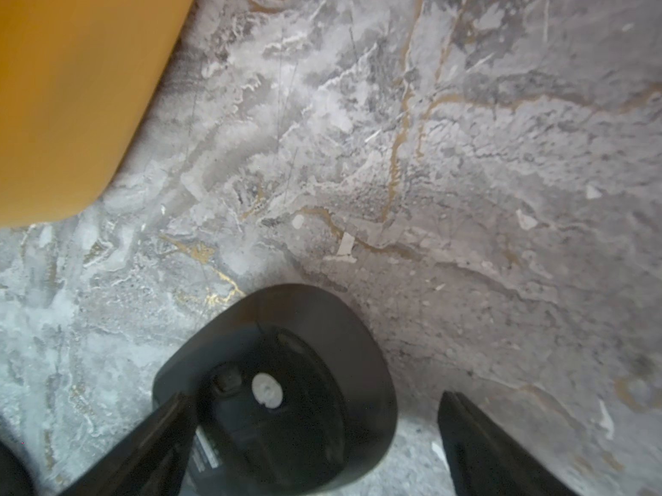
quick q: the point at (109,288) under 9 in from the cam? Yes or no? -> Yes.
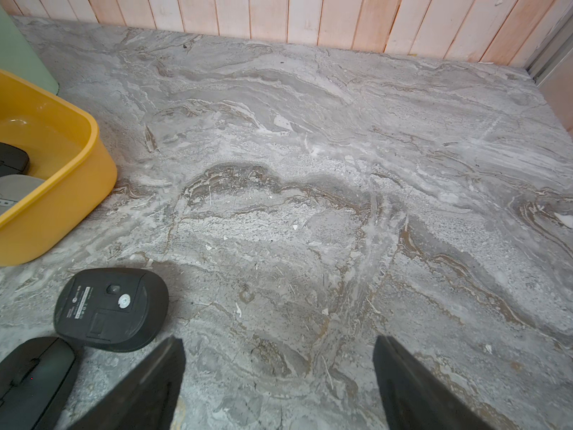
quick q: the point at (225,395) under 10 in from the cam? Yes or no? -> Yes.
